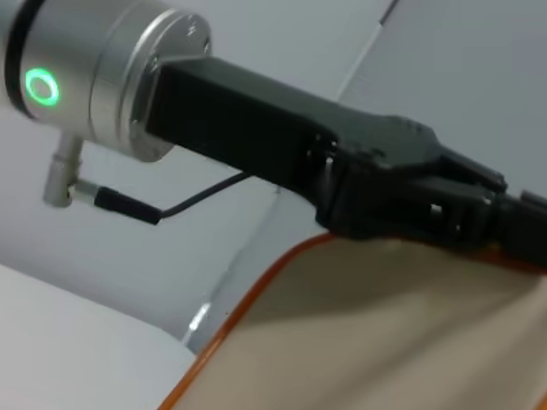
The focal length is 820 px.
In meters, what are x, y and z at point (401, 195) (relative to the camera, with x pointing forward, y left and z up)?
(0.238, -0.037, 0.003)

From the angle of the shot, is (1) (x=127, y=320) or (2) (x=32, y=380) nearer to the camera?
(2) (x=32, y=380)

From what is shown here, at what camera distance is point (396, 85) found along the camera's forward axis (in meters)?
0.855

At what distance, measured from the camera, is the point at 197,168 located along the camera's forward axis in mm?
881

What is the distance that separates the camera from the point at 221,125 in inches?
10.20

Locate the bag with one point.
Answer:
(419, 363)

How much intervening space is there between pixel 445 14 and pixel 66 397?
530 mm

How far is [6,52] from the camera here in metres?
0.277

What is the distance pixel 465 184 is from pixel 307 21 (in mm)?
642

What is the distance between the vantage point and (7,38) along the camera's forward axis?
275mm

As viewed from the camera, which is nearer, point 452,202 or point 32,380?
point 452,202

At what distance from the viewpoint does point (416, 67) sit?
33.09 inches

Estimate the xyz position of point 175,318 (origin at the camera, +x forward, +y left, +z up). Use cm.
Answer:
(94.2, 10.9, -12.7)

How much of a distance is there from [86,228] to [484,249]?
0.647 meters

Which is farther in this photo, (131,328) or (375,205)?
(131,328)

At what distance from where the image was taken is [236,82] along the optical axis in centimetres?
26.5

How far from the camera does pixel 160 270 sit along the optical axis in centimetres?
91.0

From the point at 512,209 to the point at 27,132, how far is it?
2.035 feet
